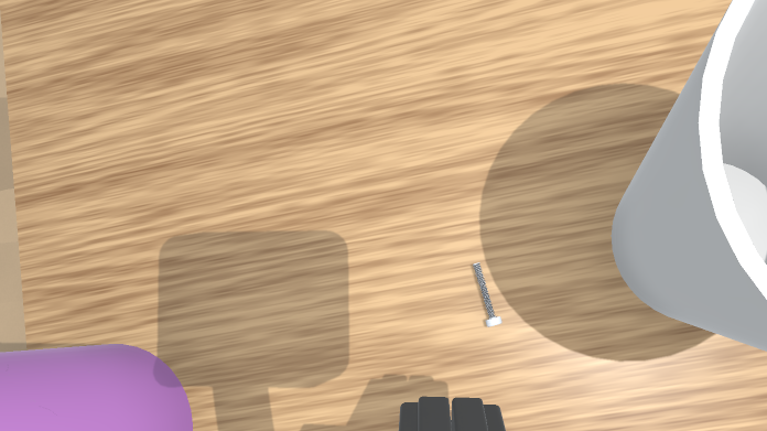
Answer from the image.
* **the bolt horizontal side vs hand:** right
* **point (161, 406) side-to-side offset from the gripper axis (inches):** left 4
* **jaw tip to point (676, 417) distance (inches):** 4
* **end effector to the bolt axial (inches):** 2
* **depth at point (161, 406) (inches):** 7
